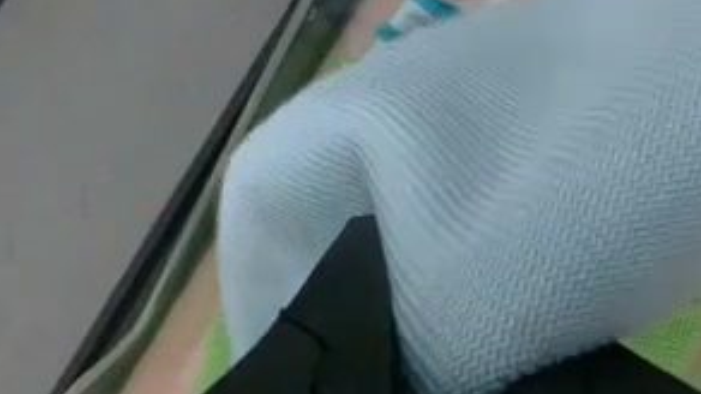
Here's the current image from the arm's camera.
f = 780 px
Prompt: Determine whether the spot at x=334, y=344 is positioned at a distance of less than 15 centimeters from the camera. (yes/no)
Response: yes

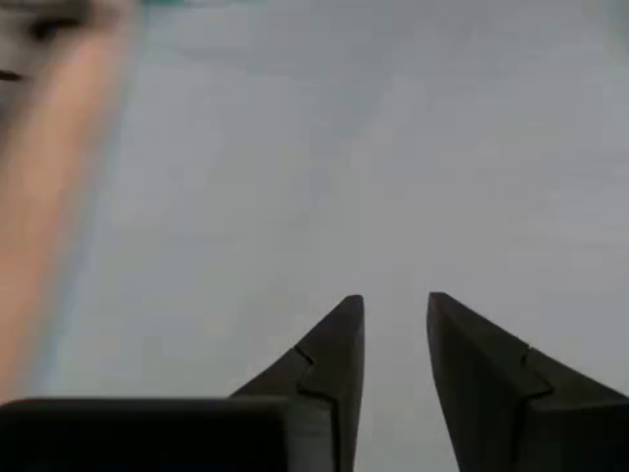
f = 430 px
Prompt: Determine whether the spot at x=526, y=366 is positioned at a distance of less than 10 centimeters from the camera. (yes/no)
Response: yes

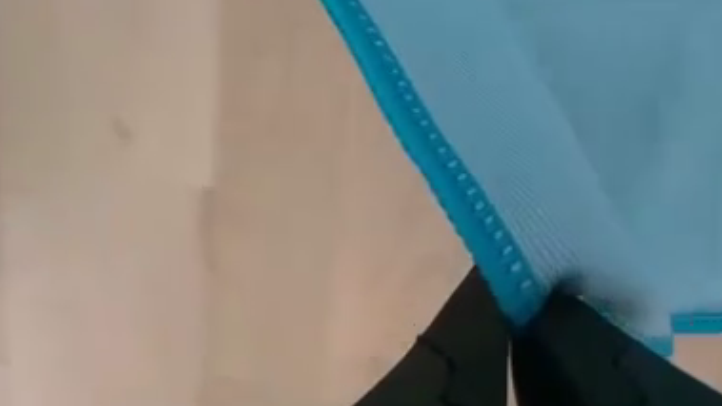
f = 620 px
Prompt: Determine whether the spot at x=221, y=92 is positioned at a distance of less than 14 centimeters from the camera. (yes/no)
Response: no

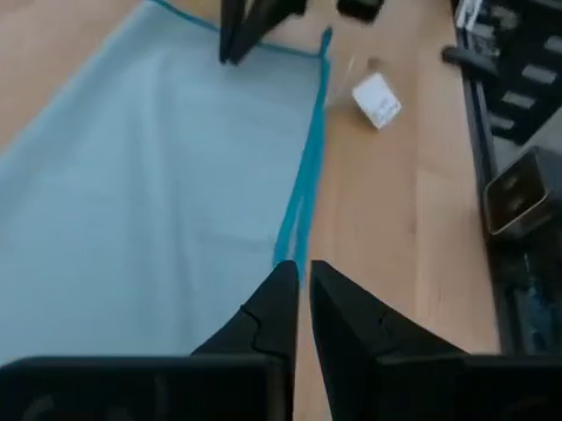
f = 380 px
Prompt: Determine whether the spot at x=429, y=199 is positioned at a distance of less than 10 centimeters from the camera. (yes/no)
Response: no

